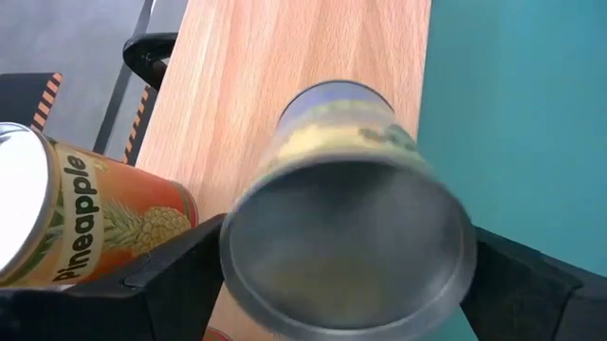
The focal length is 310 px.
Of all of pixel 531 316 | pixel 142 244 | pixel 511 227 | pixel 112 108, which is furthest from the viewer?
pixel 112 108

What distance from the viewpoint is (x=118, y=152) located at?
58.67 inches

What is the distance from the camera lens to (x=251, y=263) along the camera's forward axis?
0.09 meters

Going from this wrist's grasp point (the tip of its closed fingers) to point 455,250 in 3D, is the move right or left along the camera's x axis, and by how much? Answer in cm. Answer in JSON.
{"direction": "right", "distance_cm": 3.0}

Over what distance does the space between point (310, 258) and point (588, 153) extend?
201 millimetres

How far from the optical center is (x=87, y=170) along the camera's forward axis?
0.13 m

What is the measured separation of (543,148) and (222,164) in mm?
206

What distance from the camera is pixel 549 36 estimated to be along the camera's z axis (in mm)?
208

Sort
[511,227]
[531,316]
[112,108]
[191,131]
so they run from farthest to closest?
[112,108], [191,131], [511,227], [531,316]

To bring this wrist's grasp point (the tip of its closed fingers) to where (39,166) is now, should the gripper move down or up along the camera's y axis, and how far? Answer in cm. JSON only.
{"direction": "up", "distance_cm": 2.2}

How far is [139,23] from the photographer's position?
1.64 meters

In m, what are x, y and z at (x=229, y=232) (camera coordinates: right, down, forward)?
(-0.021, 0.016, 0.085)

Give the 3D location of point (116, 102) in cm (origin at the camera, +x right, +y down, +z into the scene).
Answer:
(-97.5, -36.3, 156.3)

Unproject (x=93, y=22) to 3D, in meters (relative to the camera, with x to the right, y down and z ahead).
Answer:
(-1.212, -0.862, 1.730)

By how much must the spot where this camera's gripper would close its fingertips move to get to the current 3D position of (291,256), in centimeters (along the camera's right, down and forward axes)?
(-1.4, 0.5, -2.2)

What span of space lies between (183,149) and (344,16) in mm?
143

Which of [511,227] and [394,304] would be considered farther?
[511,227]

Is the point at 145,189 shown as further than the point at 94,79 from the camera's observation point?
No

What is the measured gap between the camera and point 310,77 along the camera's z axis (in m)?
0.20

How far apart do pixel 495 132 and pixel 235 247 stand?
19.1 centimetres

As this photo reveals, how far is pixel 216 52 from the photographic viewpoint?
0.23 metres

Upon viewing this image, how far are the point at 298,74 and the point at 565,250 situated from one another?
193 millimetres

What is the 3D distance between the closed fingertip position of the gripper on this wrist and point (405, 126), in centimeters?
9.2

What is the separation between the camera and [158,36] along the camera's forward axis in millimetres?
274

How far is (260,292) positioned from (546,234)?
0.18 m

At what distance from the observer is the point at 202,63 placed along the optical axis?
0.750ft
